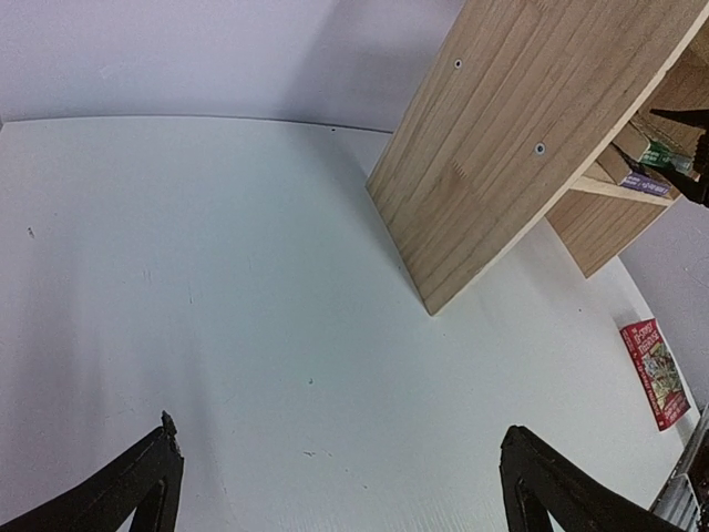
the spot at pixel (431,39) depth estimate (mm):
503
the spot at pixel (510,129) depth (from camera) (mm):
285
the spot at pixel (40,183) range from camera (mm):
311
